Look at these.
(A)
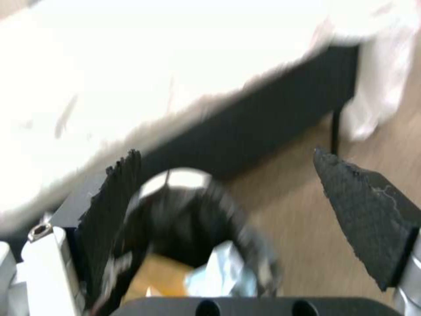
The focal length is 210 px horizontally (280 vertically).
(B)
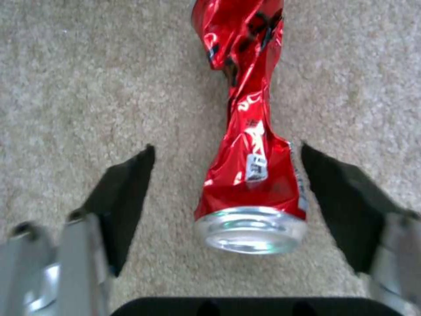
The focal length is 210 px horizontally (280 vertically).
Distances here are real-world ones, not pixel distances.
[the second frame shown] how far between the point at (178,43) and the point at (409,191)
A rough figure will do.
164 mm
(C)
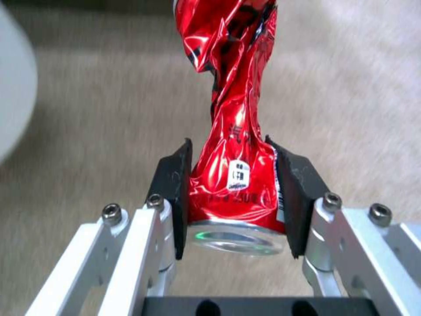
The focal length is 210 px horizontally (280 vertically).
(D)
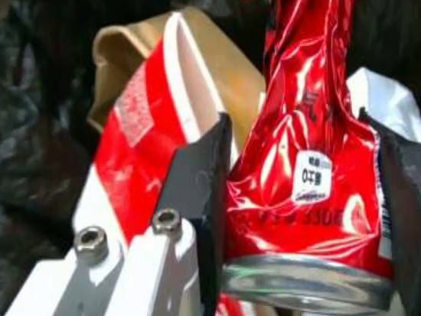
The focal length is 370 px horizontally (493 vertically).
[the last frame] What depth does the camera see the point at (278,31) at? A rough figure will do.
120 mm
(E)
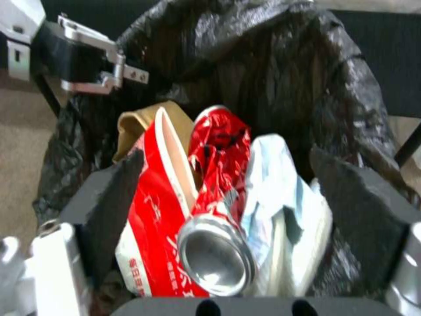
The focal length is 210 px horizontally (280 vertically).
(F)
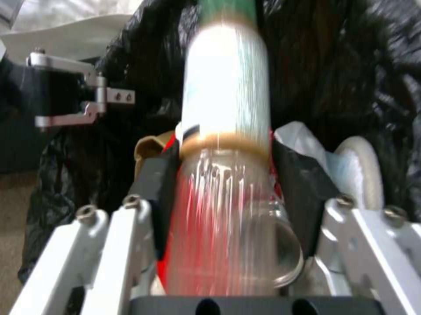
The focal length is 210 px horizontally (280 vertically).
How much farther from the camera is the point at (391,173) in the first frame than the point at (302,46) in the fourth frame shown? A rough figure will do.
524 mm
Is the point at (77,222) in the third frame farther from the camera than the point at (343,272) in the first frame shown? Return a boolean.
False
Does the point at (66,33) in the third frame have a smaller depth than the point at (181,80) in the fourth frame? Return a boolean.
False
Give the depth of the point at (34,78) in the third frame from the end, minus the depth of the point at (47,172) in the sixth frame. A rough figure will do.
48 mm
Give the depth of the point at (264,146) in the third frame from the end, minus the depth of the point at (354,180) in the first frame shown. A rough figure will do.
28 mm
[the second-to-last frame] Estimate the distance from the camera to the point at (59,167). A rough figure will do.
205 mm
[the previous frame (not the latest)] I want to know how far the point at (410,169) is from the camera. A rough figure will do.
587 mm
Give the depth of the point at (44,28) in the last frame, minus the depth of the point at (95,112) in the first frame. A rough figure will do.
-137 mm
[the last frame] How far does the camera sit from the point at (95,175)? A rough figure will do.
204 mm
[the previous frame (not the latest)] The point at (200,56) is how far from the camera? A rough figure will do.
234 mm
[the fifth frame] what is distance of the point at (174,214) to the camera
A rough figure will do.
189 mm
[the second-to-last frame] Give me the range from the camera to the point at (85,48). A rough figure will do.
187 mm
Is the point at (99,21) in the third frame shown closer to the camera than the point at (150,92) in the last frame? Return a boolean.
False
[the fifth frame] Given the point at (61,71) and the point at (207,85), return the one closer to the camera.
The point at (61,71)
